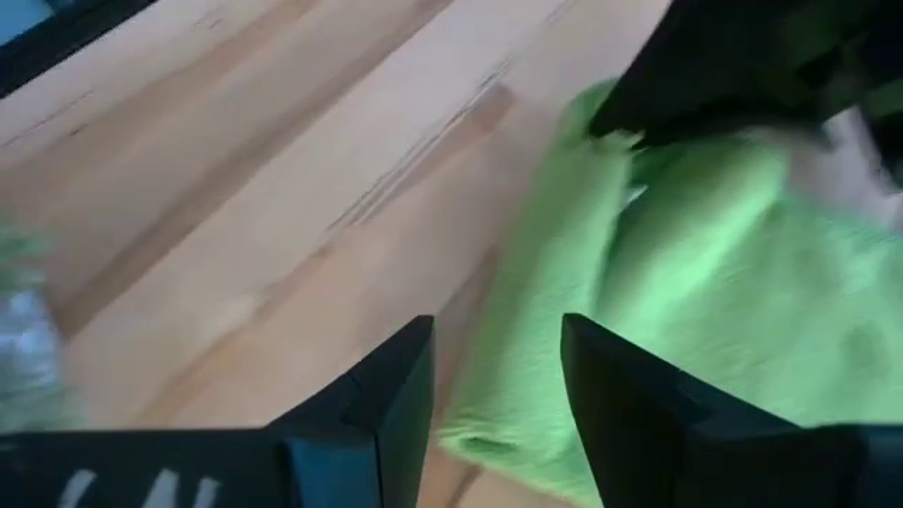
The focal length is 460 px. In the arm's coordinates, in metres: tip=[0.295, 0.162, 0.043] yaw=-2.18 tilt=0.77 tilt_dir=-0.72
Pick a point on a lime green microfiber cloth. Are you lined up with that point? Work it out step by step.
Lime green microfiber cloth: at (744, 281)
Going straight down, the gripper lands at: (477, 361)
Gap right in the image ≈ 0.102 m
Gap up in the image ≈ 0.032 m
Image right, in the arm's axes = (cos(yaw), sin(yaw)) = (cos(-2.18), sin(-2.18)) = (-0.572, -0.820)
Image up, in the arm's axes = (-sin(yaw), cos(yaw)) = (0.820, -0.572)
Move = gap right × image right + gap up × image up = 0.102 × (-0.572, -0.820) + 0.032 × (0.820, -0.572) = (-0.032, -0.102) m
Target = tip + move = (0.295, 0.162) + (-0.032, -0.102) = (0.263, 0.060) m
Distance to move = √((-0.032)² + (-0.102)²) = 0.107 m
Lined up (within 0.02 m)? 0.107 ≥ 0.02, so no
